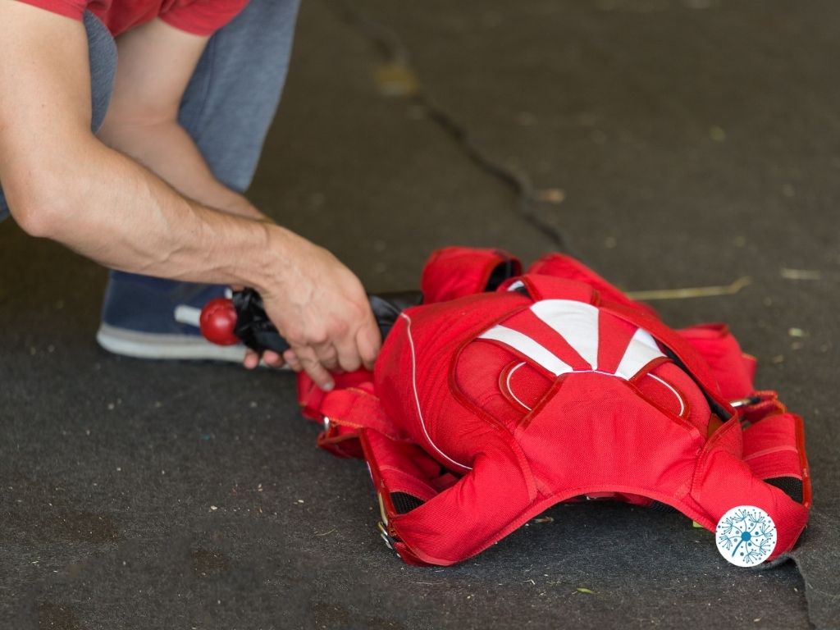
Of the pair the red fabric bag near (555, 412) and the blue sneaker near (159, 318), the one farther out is the blue sneaker.
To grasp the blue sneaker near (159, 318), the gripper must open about 0.09 metres.
